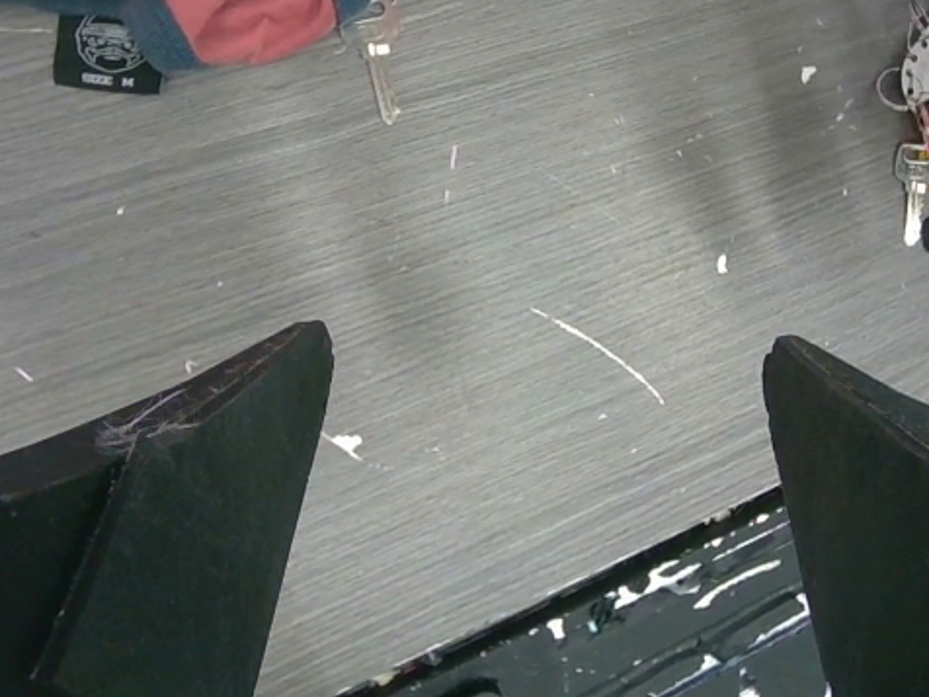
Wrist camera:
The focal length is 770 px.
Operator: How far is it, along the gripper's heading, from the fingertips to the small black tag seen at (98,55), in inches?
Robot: ~6.2 inches
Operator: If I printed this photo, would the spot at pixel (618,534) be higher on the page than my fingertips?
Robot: no
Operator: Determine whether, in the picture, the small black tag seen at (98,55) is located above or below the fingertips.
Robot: above
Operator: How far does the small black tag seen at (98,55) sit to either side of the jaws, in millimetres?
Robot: left: 171 millimetres
